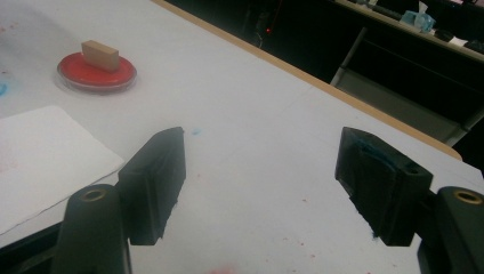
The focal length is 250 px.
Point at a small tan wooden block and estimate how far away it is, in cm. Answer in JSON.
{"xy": [102, 55], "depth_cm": 26.9}
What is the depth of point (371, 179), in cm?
7.7
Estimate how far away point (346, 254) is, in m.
0.201
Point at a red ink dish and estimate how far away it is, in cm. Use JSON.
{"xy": [86, 78], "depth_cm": 26.1}
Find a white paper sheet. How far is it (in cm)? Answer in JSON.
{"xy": [54, 159], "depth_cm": 19.4}
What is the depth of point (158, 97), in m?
0.294
